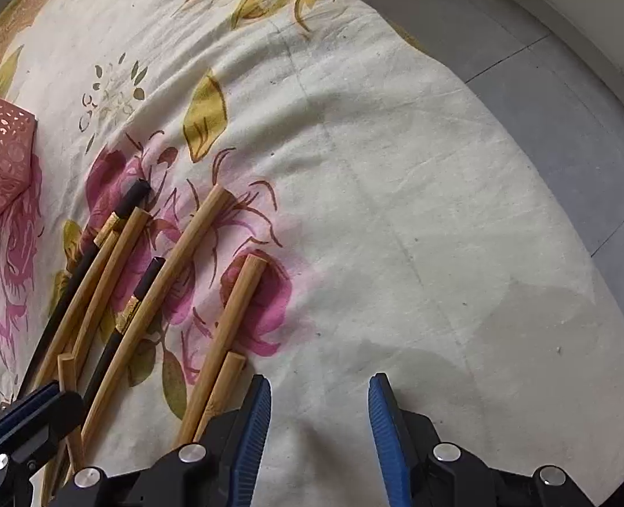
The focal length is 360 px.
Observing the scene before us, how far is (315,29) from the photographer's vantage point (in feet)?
0.491

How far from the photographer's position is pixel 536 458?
0.331ft

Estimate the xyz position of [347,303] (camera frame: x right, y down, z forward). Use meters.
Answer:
(0.013, 0.018, 0.130)

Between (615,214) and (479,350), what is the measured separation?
0.465m

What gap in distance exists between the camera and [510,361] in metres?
0.110

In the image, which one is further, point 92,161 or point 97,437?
point 92,161

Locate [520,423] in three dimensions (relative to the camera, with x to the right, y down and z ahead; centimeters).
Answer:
(7.8, 6.1, 10.5)

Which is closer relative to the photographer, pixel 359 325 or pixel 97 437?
pixel 359 325

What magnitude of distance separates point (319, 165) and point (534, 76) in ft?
1.652

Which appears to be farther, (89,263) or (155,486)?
(89,263)

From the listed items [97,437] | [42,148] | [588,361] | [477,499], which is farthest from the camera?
[42,148]

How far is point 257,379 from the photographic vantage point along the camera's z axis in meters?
0.114

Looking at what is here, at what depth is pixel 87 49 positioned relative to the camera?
203mm

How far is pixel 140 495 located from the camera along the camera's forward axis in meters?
0.059

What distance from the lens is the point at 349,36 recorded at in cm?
14.6

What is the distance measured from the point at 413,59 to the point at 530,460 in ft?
0.567

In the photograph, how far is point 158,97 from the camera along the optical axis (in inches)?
6.54

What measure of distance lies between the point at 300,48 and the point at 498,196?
0.362 feet

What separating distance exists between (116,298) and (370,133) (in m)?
0.140

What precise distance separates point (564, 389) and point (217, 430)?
123 millimetres

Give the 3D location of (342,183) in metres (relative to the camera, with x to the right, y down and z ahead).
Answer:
(0.012, -0.027, 0.136)

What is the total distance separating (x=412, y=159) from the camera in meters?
0.131

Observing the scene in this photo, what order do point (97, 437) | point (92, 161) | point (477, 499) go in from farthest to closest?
1. point (92, 161)
2. point (97, 437)
3. point (477, 499)
